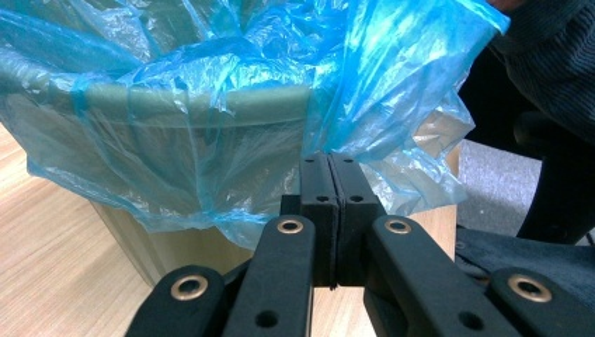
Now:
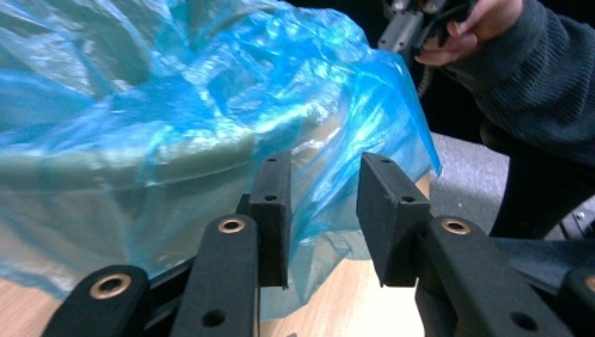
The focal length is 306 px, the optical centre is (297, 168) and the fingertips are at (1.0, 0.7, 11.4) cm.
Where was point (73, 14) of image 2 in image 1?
out of view
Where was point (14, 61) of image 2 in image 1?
[90, 29]
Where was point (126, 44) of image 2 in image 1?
[185, 23]
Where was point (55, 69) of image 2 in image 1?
[123, 40]
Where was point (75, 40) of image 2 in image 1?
[140, 16]
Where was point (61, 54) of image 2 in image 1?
[129, 27]
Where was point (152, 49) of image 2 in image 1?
[207, 30]
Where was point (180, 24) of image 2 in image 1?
[234, 7]
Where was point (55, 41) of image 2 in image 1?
[125, 15]
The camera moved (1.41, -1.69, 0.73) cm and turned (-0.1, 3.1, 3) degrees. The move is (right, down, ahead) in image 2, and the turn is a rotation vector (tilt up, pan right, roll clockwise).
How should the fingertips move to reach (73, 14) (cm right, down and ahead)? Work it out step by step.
In image 1: out of view, so can't triangulate
Estimated depth ~ 19.7 cm
Right of the camera ~ -14.6 cm
Down from the camera ~ -10.0 cm
From the fingertips = (right, down, depth) - fingertips = (-14.6, -10.0, 19.7) - (1.0, 0.7, 11.4) = (-15.6, -10.7, 8.3) cm
Between the fingers? no
